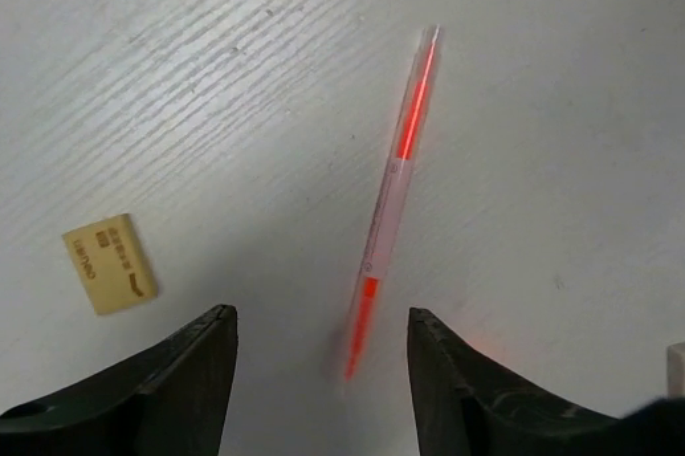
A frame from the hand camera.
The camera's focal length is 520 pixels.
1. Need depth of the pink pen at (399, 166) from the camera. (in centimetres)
approx. 21.0 centimetres
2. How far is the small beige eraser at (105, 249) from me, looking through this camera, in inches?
approx. 7.3 inches
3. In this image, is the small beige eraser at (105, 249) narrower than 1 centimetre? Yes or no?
no
